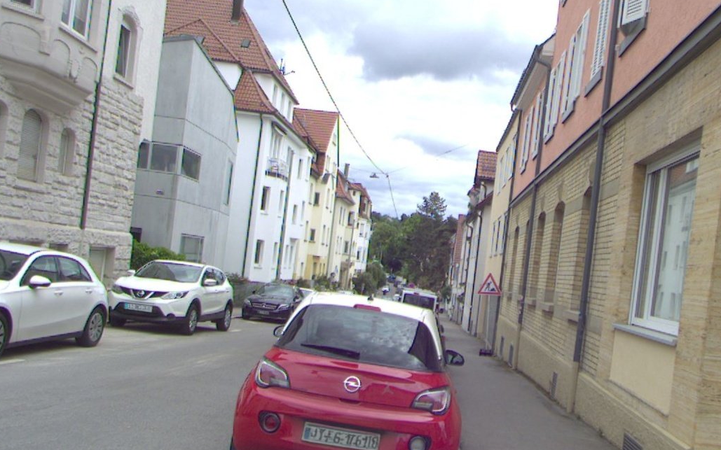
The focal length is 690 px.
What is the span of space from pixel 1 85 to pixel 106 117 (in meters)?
4.30

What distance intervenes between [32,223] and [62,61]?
3511 millimetres

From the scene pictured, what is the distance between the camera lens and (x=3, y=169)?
15029 millimetres

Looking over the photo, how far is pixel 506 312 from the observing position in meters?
21.9

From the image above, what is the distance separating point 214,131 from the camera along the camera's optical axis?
31.1 m

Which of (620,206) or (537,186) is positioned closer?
(620,206)

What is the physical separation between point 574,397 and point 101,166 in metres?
14.0

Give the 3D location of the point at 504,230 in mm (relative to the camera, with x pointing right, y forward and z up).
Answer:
(5490, 25863, -210)

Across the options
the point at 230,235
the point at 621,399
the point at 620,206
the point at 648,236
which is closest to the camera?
the point at 621,399

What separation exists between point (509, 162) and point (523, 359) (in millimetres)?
12699

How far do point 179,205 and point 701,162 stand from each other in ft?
78.0

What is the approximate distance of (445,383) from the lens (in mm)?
4989

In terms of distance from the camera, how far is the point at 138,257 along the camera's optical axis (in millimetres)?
24490

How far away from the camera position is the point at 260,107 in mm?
42120

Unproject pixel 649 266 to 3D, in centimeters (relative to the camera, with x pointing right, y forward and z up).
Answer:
(362, 836, -50)

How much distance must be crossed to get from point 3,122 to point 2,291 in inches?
292

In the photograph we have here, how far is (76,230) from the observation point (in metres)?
18.0

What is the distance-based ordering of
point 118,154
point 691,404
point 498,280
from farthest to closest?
1. point 498,280
2. point 118,154
3. point 691,404

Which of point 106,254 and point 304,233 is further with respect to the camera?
point 304,233

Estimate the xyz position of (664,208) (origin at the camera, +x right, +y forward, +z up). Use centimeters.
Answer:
(355, 782, 19)

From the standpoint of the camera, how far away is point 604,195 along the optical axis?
32.7 ft

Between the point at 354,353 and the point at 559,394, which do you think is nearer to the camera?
the point at 354,353

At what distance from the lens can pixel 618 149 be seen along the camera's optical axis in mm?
9488
